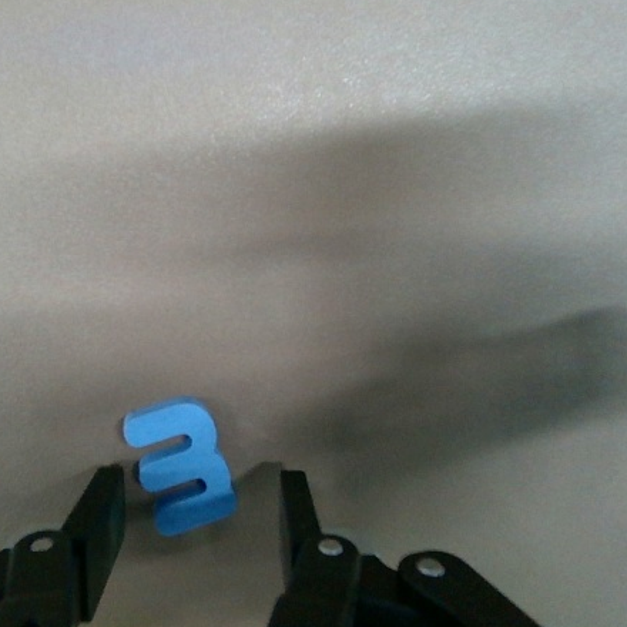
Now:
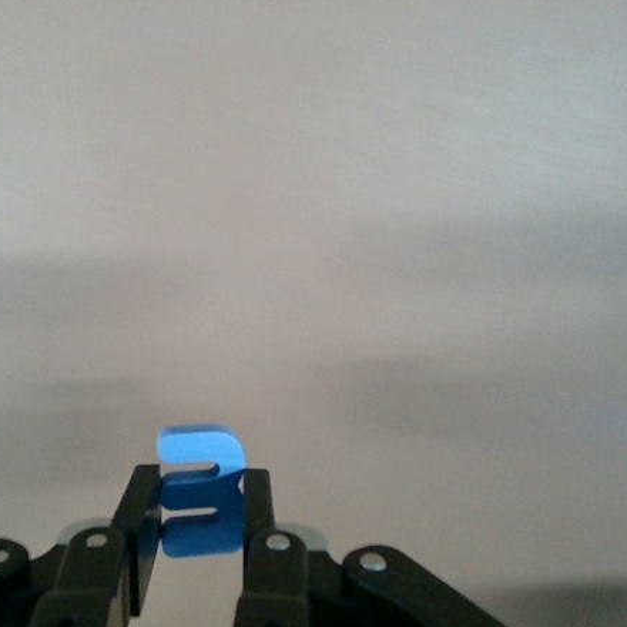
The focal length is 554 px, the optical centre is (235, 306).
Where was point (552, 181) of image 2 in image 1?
out of view
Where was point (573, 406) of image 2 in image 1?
out of view
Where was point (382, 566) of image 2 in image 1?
on the gripper
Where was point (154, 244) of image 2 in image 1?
out of view
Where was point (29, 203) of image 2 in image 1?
out of view
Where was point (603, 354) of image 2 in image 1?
out of view
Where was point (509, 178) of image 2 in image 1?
out of view
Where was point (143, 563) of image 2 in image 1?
on the gripper
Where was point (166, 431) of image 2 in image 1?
moved
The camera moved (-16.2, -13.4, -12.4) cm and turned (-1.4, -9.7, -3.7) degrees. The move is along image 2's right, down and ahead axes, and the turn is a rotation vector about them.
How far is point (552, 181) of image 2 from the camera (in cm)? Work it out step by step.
Same point in image 1: out of view, so can't triangulate
Estimated depth ≈ 24.6 cm
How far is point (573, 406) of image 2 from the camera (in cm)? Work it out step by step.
Same point in image 1: out of view, so can't triangulate
Estimated depth ≈ 26.4 cm
